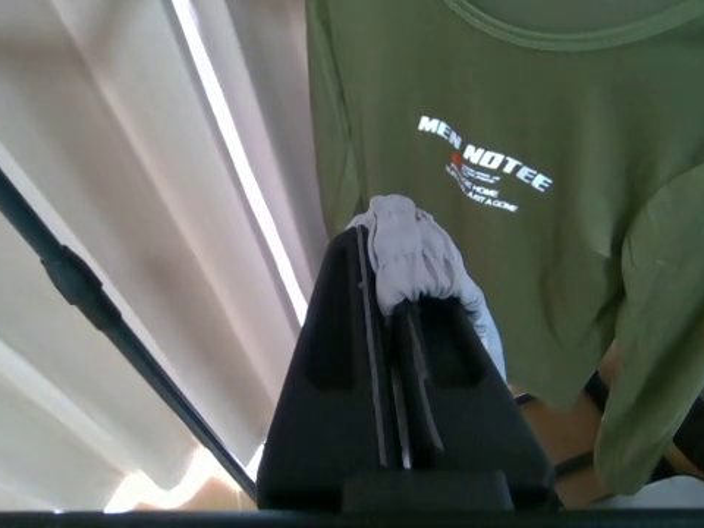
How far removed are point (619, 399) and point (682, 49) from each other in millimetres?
421

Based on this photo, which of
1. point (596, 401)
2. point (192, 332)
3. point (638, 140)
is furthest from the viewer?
point (596, 401)

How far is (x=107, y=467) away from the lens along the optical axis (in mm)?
1018

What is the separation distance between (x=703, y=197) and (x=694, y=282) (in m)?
0.088

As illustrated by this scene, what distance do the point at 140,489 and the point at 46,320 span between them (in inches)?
23.13

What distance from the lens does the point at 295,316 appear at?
800 millimetres

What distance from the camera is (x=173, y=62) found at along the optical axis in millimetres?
473

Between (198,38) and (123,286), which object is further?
(123,286)

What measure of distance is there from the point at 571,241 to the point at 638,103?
148 millimetres

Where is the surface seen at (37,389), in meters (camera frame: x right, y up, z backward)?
(-0.532, -0.212, -0.779)

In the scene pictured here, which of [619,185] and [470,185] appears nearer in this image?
[619,185]

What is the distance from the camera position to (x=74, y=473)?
989 millimetres

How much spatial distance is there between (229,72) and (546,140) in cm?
32.3

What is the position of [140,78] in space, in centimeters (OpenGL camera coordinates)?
(-23.0, 20.1, -50.5)

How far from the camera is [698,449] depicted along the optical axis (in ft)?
3.070

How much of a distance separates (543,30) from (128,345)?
487 millimetres

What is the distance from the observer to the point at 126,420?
35.41 inches

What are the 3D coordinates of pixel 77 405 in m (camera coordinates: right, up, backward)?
(-0.488, -0.250, -0.820)

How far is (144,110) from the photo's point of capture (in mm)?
541

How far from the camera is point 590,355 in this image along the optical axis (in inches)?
22.65

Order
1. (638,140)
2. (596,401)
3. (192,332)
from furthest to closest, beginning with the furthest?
1. (596,401)
2. (192,332)
3. (638,140)

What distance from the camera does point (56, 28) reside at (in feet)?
1.525
